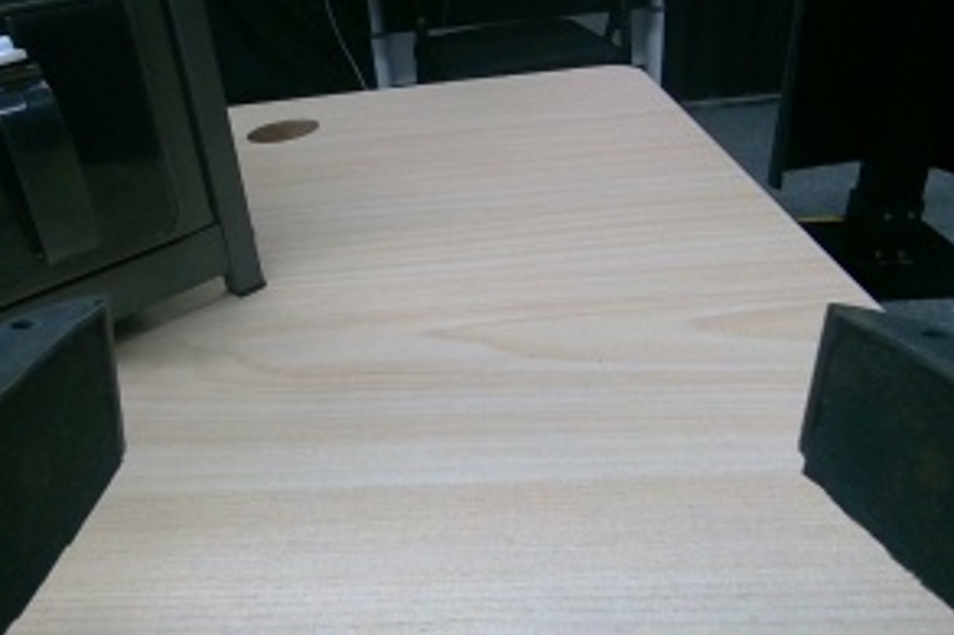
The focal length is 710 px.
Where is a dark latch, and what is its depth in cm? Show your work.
Position in the image: (37, 157)
Edge pixels: (12, 153), (66, 131)
Size in the image = sqrt((66 - 12)^2 + (153 - 131)^2) = 58 px
True size: about 2.2 cm
Depth = focal length * true size / size in the image = 710 * 2.2 / 58 = 26.9 cm
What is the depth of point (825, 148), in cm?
122.8
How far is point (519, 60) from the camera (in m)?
1.508
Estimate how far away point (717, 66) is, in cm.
230.1
